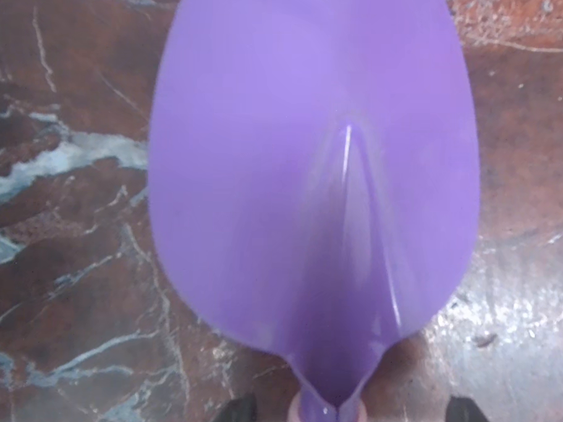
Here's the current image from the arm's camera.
I'm wondering how far point [261, 221] is from point [120, 214].
A. 3cm B. 17cm C. 5cm D. 9cm
-> C. 5cm
Give me the range from the camera to point [261, 221].
A. 8cm B. 13cm C. 5cm
-> A. 8cm
What distance is point [348, 257] from the camera at?
A. 8cm B. 4cm
-> A. 8cm
Compare the depth of point [25, 264] and point [186, 174]; which is closer to the camera?
A. point [25, 264] B. point [186, 174]
-> B. point [186, 174]
